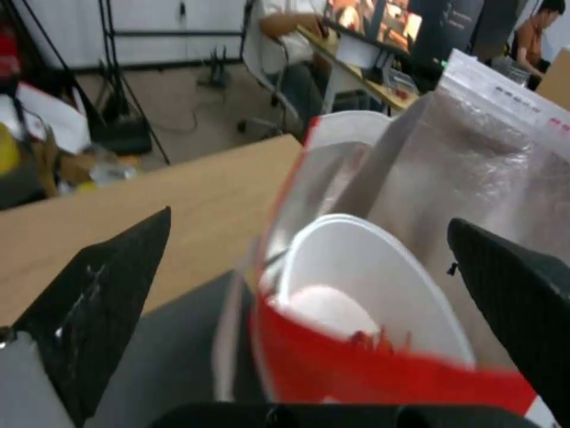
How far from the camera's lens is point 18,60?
182.6 centimetres

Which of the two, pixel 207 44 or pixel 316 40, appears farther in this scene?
pixel 207 44

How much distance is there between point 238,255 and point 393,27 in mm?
1101

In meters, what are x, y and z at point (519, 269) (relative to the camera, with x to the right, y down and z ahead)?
(0.065, 0.011, 0.080)

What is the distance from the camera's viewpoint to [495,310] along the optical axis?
0.293 feet

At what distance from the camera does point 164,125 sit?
2165 millimetres

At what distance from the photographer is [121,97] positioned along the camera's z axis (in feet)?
6.545

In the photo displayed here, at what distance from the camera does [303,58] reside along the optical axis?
175.6 centimetres

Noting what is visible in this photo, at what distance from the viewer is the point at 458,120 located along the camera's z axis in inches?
12.25

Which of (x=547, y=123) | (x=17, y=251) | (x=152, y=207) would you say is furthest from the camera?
(x=152, y=207)

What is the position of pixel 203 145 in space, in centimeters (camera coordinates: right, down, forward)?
(-60.9, -39.3, 212.6)

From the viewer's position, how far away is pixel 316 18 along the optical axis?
1548 mm

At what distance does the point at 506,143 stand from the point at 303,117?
1528mm

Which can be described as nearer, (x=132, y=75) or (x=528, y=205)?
(x=528, y=205)

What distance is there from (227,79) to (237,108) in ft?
1.534

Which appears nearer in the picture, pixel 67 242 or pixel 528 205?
pixel 528 205

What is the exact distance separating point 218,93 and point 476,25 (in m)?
2.065

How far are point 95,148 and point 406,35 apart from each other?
165.0 cm

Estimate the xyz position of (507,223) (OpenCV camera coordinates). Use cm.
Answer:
(22.7, 0.5, 29.4)

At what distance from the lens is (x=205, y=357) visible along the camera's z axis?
400mm

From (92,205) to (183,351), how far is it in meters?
0.285

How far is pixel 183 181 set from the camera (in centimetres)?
61.2

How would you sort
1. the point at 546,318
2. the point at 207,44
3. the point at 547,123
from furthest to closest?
the point at 207,44, the point at 547,123, the point at 546,318
